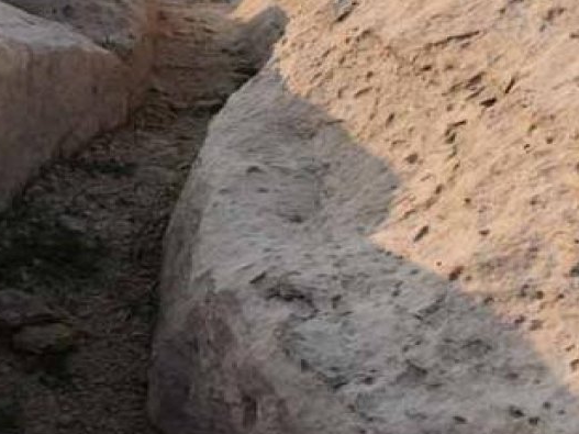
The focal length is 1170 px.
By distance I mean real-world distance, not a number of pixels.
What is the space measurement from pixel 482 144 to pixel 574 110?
416mm

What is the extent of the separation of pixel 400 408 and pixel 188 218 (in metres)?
2.05

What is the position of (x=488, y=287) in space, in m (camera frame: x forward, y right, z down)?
(4.10, 0.67, 0.24)

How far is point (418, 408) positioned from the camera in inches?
153

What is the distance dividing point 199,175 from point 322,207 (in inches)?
33.9

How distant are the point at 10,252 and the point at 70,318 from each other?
0.60 meters

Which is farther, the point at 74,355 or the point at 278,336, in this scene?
the point at 74,355

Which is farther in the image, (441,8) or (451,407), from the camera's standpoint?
(441,8)

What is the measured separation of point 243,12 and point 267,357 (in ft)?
22.1

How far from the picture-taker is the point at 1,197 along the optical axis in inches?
251

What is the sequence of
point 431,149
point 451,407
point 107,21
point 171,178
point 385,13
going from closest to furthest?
point 451,407
point 431,149
point 385,13
point 171,178
point 107,21

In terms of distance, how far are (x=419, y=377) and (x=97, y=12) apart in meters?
5.53

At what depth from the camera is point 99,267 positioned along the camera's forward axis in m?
6.21

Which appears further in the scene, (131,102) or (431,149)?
(131,102)

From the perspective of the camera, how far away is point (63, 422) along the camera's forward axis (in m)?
5.11

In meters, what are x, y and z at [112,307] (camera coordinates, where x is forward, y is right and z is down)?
(5.92, -0.90, 0.46)

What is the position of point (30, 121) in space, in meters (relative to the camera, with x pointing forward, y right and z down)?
(6.83, -1.54, -0.57)

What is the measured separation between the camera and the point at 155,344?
5.29m

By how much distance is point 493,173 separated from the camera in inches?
176

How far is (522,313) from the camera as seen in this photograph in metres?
3.98

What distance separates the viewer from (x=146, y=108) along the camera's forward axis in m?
8.78

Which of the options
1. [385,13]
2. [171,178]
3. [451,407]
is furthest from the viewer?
[171,178]

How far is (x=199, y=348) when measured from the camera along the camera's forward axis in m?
4.79
